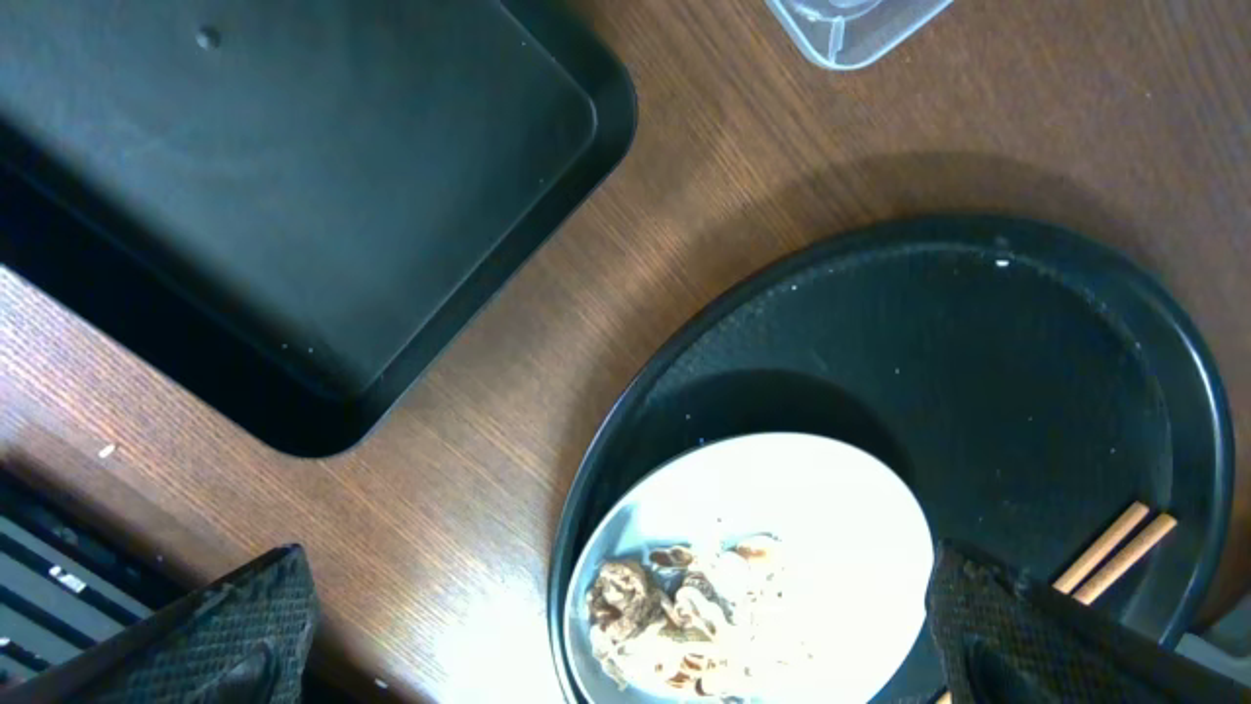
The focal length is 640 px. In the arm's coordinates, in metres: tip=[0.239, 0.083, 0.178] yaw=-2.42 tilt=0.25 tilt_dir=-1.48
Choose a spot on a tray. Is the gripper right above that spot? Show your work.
Tray: pixel (294, 175)
Going straight down, the gripper lands at: (561, 321)
Offset right in the picture ≈ -0.102 m
Offset up in the picture ≈ 0.061 m
Picture right, in the arm's axes = (cos(yaw), sin(yaw)) = (cos(-2.42), sin(-2.42)) = (-0.751, -0.661)
Picture up, in the arm's axes = (-sin(yaw), cos(yaw)) = (0.661, -0.751)
Move = offset right * picture right + offset up * picture up = -0.102 * (-0.751, -0.661) + 0.061 * (0.661, -0.751) = (0.117, 0.022) m
Goal = tip + move = (0.239, 0.083) + (0.117, 0.022) = (0.356, 0.105) m
Length of the move = sqrt(0.117^2 + 0.022^2) = 0.119 m
Lined up (within 0.02 m)? 0.119 >= 0.02, so no
